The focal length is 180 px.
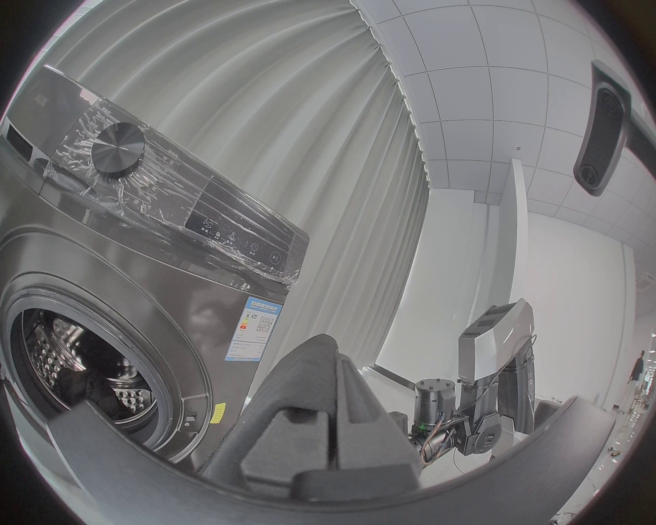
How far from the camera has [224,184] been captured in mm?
192

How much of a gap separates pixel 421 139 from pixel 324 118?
1.788m

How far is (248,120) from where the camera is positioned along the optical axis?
1.709 ft

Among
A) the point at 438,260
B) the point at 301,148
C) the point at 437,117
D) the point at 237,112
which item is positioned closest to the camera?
the point at 237,112

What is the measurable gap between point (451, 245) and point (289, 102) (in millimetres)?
2471

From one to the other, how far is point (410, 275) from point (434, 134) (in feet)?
6.100

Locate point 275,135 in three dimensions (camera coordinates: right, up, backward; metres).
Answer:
(-0.222, 0.545, -0.645)

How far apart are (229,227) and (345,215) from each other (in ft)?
2.911

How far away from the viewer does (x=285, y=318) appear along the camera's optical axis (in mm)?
875

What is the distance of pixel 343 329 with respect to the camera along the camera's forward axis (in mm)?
1266

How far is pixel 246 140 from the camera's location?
0.555m

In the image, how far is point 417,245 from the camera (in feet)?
7.824

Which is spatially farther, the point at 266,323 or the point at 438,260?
the point at 438,260

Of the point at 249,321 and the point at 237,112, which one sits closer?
the point at 249,321

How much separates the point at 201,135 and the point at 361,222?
98.3 centimetres

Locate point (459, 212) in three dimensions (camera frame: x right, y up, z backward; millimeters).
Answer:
(1937, 725, -2190)

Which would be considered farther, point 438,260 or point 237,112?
point 438,260

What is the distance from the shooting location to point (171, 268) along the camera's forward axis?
0.524 feet

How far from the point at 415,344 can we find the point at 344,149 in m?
2.268

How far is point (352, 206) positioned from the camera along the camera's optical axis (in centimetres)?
104.9

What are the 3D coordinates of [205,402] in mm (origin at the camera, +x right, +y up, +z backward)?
(-200, -231, -207)

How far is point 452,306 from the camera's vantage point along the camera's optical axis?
76.04 inches

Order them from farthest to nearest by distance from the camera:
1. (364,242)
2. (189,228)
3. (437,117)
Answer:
1. (437,117)
2. (364,242)
3. (189,228)
